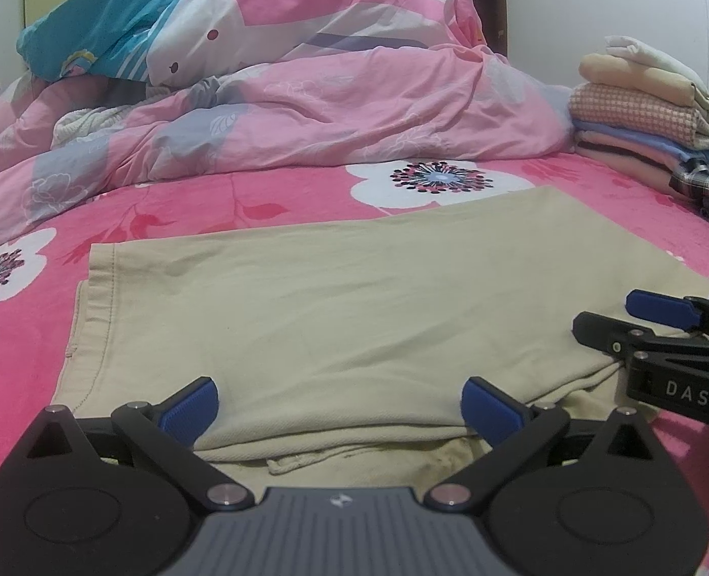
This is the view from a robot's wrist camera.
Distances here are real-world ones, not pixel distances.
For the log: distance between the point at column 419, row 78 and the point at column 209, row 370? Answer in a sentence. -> It's about 585 mm.
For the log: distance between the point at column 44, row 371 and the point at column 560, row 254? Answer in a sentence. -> It's about 380 mm.
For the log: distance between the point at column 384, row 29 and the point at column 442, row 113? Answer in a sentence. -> It's about 229 mm.
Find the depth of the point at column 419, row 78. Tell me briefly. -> 565 mm from the camera.
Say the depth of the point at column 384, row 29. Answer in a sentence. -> It's 594 mm away.
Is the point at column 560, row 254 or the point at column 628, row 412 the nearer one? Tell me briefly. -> The point at column 628, row 412.
